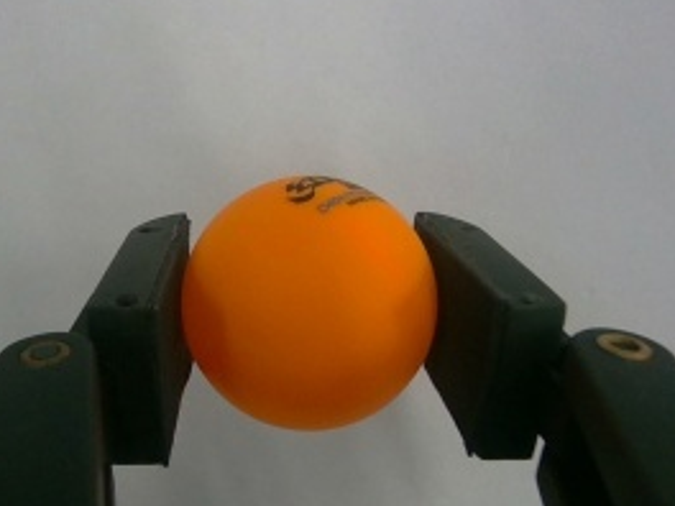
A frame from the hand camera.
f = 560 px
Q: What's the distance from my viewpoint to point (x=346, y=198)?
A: around 9.4 centimeters
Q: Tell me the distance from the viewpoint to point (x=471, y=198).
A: around 14.7 centimeters
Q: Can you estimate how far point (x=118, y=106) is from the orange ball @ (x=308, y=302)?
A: around 8.8 centimeters
